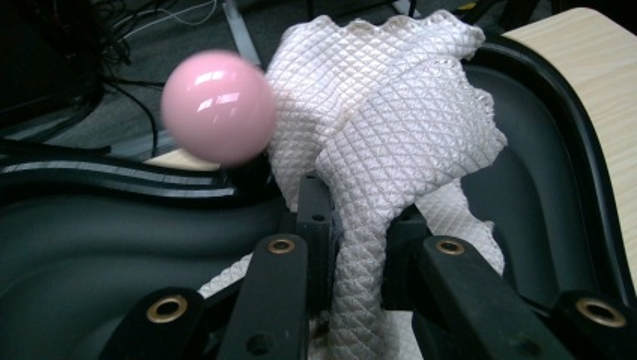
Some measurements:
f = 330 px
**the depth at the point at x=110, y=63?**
about 144.6 cm

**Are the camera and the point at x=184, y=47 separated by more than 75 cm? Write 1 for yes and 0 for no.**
1

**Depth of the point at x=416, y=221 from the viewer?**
about 8.0 cm

